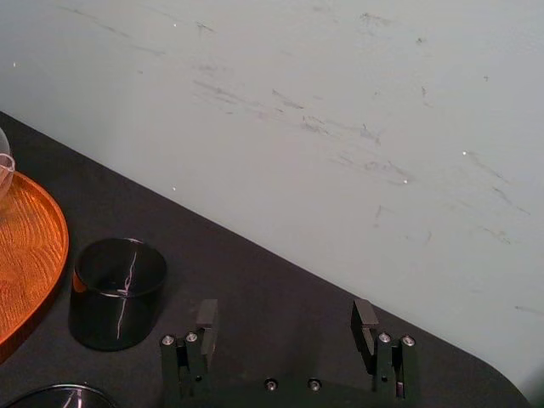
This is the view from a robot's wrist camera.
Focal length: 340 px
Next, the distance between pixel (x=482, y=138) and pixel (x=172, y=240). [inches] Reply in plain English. Measured in 3D, the distance from pixel (x=482, y=138) to pixel (x=172, y=240) is 13.6 in.
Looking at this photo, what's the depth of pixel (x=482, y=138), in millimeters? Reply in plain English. Looking through the camera, pixel (x=482, y=138) is about 332 mm away.
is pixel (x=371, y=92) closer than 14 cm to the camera nope
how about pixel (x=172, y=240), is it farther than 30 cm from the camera yep
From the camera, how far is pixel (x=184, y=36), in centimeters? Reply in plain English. Pixel (x=184, y=36) appears at a camera distance of 38.9 cm.
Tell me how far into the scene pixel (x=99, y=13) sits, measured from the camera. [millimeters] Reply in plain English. The camera is separated from pixel (x=99, y=13) by 411 mm.
